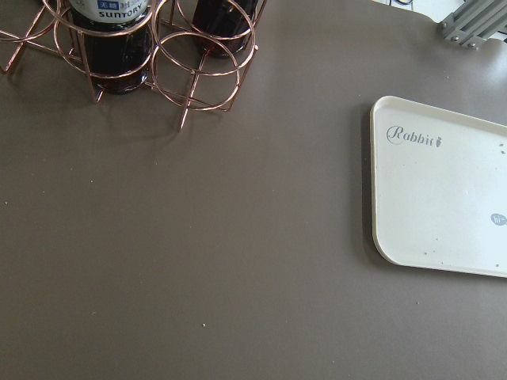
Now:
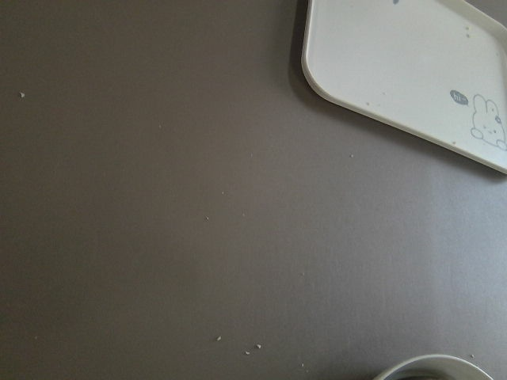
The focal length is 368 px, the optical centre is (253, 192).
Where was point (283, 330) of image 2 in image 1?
out of view
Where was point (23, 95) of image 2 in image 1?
[203, 324]
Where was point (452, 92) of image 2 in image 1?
[492, 215]
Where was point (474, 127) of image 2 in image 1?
out of view
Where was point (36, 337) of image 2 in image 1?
out of view
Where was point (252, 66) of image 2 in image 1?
[337, 249]
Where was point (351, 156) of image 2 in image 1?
[417, 302]
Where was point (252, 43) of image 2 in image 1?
[334, 229]
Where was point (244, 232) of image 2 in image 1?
out of view
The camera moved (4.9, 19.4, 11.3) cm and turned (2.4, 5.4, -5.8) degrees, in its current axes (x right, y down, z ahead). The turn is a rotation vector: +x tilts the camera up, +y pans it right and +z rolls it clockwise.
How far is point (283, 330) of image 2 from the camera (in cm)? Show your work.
In image 1: out of view, so can't triangulate
Depth by eye ≈ 25.4 cm
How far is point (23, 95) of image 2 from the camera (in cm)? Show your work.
In image 1: (203, 324)
Lens distortion: small
With the camera's turn undone = (203, 324) rotated by (-2.4, -5.4, 5.8) degrees = (152, 337)
Shift in y = 337 - 95 = 242 px
Pixels from centre = 337 - 192 = 145 px
Depth = (focal length × move down - pixels from centre × move ahead) / shift = (368 × 19.4 - 145 × 11.3) / 242 = (7139.2 - 1638.5) / 242 = 5500.7 / 242 = 22.7 cm
